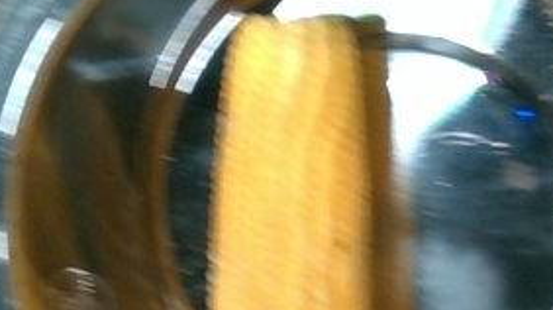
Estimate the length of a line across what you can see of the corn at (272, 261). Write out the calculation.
True size ≈ 4.8 cm
Edge pixels: (211, 260), (370, 264)
Size in the image = √((370 − 211)² + (264 − 260)²) = 159 px
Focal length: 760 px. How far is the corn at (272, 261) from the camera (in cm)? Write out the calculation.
Depth = focal length × true size / size in the image = 760 × 4.8 / 159 = 22.9 cm
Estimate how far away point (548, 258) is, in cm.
24.8
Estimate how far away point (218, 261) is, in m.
0.231
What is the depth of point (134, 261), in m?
0.263
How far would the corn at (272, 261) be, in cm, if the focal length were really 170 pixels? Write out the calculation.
Depth = focal length × true size / size in the image = 170 × 4.8 / 159 = 5.1 cm
